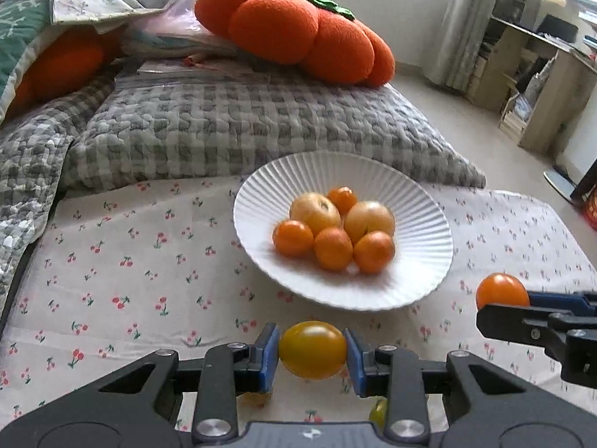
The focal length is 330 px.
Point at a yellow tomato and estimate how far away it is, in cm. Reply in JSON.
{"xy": [313, 355], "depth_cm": 13.8}
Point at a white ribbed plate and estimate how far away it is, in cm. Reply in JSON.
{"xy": [427, 228], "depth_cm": 32.6}
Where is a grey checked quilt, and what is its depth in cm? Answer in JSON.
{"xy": [233, 127], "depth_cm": 36.7}
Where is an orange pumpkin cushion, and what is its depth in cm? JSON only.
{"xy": [295, 34], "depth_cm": 38.2}
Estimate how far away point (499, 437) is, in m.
0.052
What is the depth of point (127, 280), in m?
0.273
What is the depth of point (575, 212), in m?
1.254
